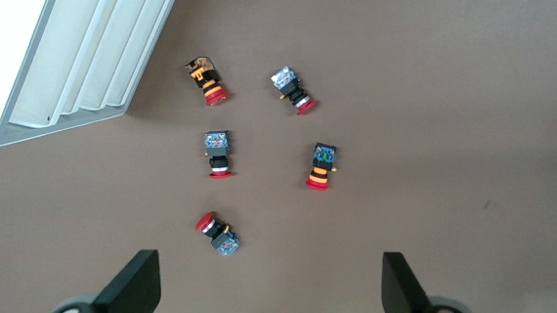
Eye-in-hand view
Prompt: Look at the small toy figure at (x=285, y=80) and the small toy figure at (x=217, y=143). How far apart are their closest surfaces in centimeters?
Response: 10.8

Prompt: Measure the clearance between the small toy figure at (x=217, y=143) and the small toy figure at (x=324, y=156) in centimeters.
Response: 12.8

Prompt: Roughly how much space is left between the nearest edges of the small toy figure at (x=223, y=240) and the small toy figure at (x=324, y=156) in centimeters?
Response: 16.1

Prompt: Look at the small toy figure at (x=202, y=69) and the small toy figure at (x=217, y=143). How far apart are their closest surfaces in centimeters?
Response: 4.4

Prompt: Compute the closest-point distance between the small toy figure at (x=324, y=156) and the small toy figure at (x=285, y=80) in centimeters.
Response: 5.5

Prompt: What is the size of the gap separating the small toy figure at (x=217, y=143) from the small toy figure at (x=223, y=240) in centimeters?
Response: 6.8

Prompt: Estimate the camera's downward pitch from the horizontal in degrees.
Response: 76

